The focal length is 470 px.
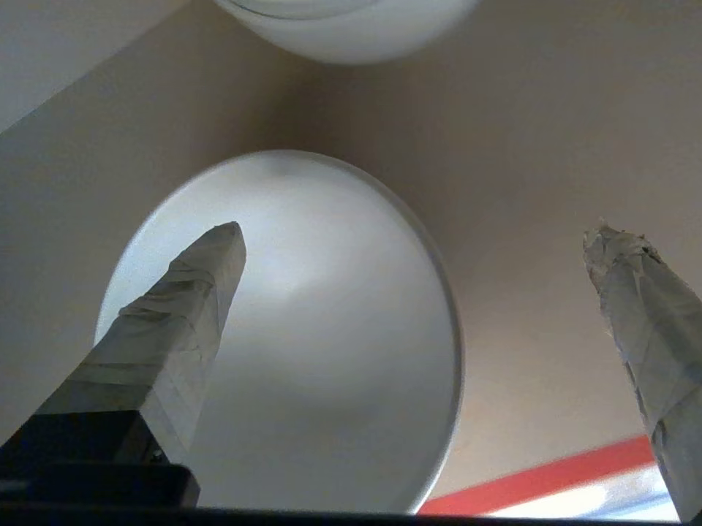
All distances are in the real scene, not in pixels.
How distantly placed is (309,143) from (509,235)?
99 mm

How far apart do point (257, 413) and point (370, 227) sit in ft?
0.26

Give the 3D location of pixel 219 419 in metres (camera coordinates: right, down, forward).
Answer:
(-0.046, 0.056, 0.169)

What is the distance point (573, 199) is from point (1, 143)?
327 mm

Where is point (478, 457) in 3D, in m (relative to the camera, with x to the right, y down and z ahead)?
(0.047, 0.071, 0.169)

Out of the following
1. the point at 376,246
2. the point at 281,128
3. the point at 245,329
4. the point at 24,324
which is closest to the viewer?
the point at 376,246

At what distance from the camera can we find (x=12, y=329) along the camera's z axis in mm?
270

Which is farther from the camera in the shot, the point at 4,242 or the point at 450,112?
the point at 4,242

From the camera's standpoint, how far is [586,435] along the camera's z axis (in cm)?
15.5

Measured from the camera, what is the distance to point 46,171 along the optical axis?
0.28 metres

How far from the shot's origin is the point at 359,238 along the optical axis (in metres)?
0.16

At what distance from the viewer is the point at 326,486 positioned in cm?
14.8

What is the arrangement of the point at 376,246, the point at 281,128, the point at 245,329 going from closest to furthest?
the point at 376,246
the point at 245,329
the point at 281,128

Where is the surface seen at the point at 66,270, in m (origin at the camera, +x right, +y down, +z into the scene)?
(-0.154, 0.004, 0.263)

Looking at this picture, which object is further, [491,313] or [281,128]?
[281,128]

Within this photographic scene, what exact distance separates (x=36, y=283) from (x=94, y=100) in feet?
0.35

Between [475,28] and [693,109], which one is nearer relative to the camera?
[693,109]

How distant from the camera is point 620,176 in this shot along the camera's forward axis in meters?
0.17

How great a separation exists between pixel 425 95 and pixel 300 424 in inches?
5.67

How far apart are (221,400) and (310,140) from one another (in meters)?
0.12

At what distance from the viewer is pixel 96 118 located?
271mm

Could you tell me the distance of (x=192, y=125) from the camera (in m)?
0.24

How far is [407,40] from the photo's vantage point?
0.17m
